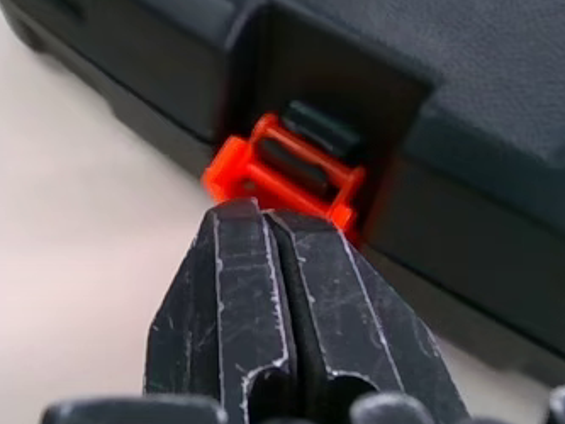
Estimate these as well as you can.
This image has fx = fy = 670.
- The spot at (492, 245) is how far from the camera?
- 4.3 inches.
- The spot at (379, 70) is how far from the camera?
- 4.6 inches.
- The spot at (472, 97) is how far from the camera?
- 4.4 inches.
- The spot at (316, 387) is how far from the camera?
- 2.4 inches.
